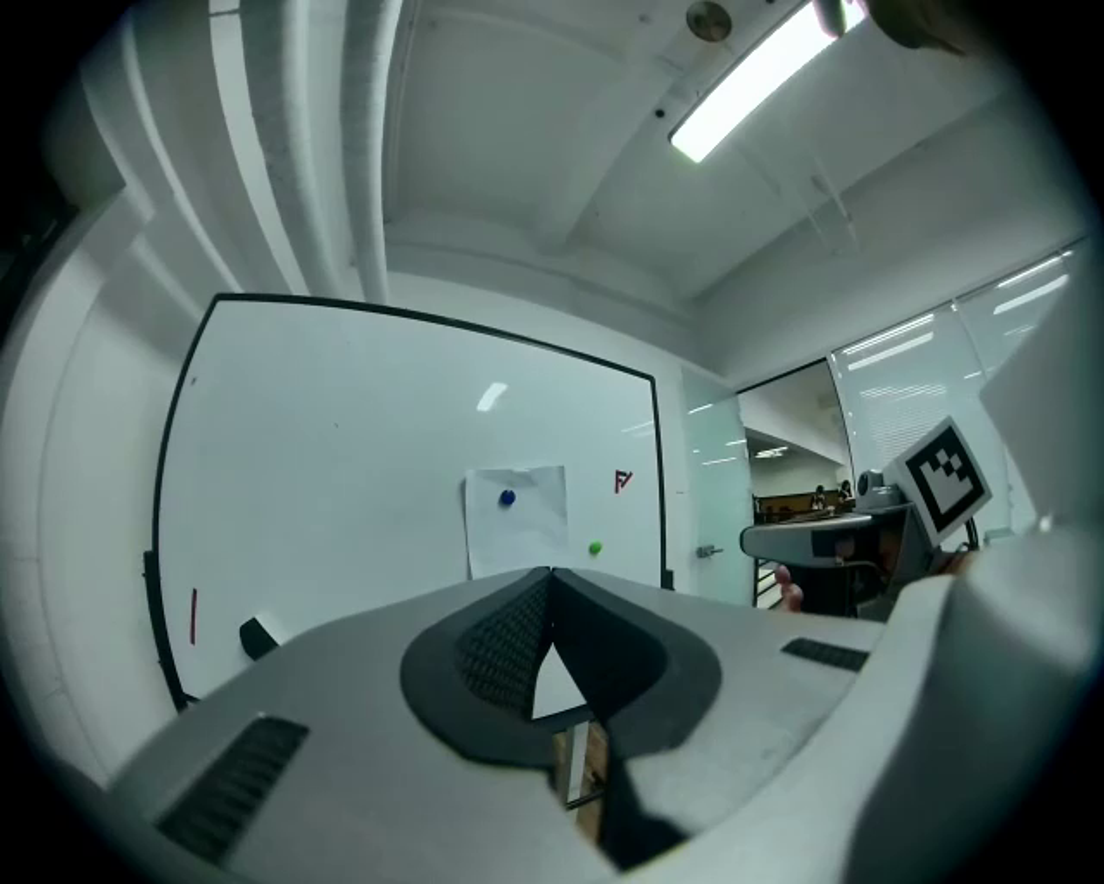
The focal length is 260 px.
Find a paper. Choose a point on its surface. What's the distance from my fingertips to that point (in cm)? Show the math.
Where the fingertips would meet: pixel (570, 562), depth ≈ 11.0 cm
Paper: pixel (514, 524), depth ≈ 50.1 cm
Forward = object depth − fingertip depth = 50.1 − 11.0 = 39.1 cm
Right of the fingertips ≈ -8.3 cm
Down from the fingertips ≈ 10.9 cm
Distance = √(forward² + right² + down²) = √(39.1² + (-8.3)² + 10.9²) = 41.4 cm
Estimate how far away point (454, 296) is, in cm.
132.1
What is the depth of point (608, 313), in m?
1.89
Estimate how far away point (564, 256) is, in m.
1.88
